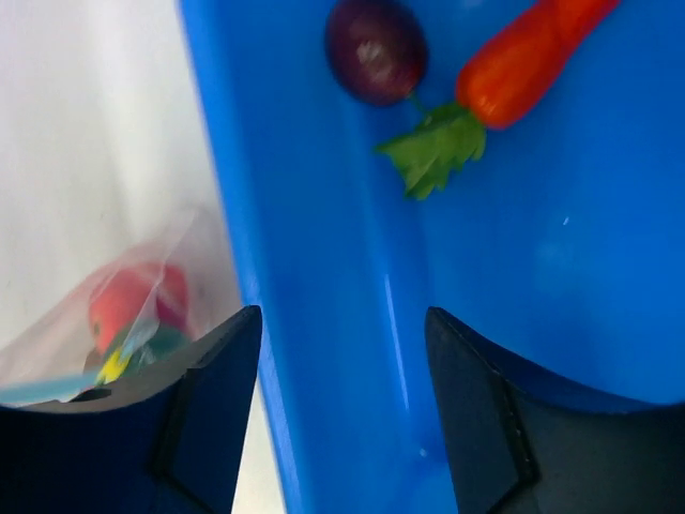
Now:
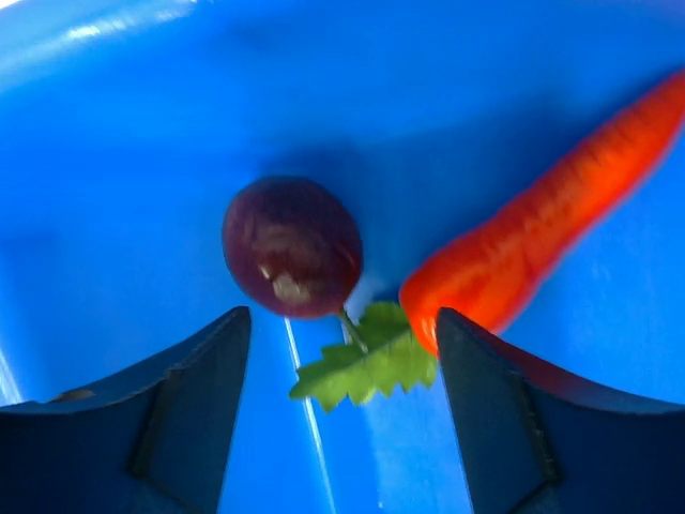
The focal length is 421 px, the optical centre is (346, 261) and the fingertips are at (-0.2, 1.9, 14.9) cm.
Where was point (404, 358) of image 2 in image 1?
[458, 134]
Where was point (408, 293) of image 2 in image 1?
[464, 76]
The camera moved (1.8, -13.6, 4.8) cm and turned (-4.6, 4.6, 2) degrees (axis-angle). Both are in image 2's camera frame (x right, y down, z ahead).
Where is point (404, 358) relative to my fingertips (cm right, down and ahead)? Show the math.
Same point in image 1: (458, 134)
Lens distortion: small
Without the rotation = (458, 134) rotated by (4.6, -4.6, -2) degrees = (420, 95)
Shift in y = 95 − 358 = -263 px
Pixels from centre = 95 − 261 = -166 px
Depth = (focal length × move down − pixels from centre × move ahead) / shift = (421 × (-13.6) − (-166) × 4.8) / (-263) = (-5725.6 − (-796.8)) / (-263) = -4928.8 / (-263) = 18.7 cm
Right of the camera = (x − centre x) × depth / focal length = (404 − 346) × 18.7 / 421 = 2.6 cm
Down from the camera = (y − centre y) × depth / focal length = (358 − 261) × 18.7 / 421 = 4.3 cm
From the fingertips = (right, down, depth) − fingertips = (2.6, 4.3, 18.7) − (-0.2, 1.9, 14.9) = (2.8, 2.4, 3.8) cm
Between the fingers? no
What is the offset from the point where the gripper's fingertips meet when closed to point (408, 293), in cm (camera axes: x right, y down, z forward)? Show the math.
Same point in image 1: (464, 76)
Lens distortion: small
Without the rotation = (464, 76) rotated by (4.6, -4.6, -2) degrees = (425, 35)
Shift in y = 35 − 293 = -258 px
Pixels from centre = 35 − 261 = -226 px
Depth = (focal length × move down − pixels from centre × move ahead) / shift = (421 × (-13.6) − (-226) × 4.8) / (-258) = (-5725.6 − (-1084.8)) / (-258) = -4640.8 / (-258) = 18.0 cm
Right of the camera = (x − centre x) × depth / focal length = (408 − 346) × 18.0 / 421 = 2.7 cm
Down from the camera = (y − centre y) × depth / focal length = (293 − 261) × 18.0 / 421 = 1.4 cm
From the fingertips = (right, down, depth) − fingertips = (2.7, 1.4, 18.0) − (-0.2, 1.9, 14.9) = (2.9, -0.5, 3.1) cm
Between the fingers? no
